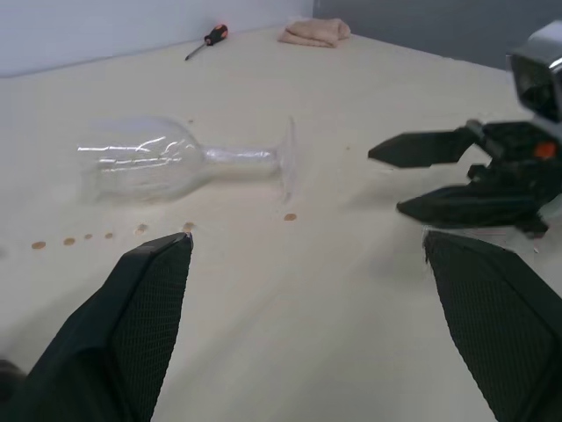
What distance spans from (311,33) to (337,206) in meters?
0.550

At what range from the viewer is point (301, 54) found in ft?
2.244

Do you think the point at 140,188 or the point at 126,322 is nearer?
the point at 126,322

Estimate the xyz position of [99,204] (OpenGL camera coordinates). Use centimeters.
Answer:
(-16.4, 0.7, -31.1)

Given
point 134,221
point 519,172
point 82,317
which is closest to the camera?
point 82,317

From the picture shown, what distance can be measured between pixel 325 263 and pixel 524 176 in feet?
0.475

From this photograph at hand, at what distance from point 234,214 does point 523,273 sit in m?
0.255

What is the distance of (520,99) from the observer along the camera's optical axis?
21.8cm

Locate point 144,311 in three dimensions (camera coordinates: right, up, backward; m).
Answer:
(-0.027, -0.020, -0.069)

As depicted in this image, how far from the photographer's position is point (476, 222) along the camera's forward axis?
222 mm

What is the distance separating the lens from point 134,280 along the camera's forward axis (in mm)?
68

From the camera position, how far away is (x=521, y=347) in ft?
0.210

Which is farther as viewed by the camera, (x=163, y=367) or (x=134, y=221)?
(x=134, y=221)

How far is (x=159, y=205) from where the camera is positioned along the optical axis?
0.313 metres

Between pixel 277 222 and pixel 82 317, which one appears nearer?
pixel 82 317

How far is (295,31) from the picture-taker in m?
0.730

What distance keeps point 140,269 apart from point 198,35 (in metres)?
0.756

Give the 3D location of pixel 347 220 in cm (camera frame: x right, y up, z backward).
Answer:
(5.9, -0.7, -30.7)

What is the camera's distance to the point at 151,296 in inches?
2.86

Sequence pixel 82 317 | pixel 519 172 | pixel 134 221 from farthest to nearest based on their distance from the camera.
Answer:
pixel 134 221, pixel 519 172, pixel 82 317

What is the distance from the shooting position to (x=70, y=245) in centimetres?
27.3

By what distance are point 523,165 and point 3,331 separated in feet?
1.126

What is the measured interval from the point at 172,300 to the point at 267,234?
0.208 metres
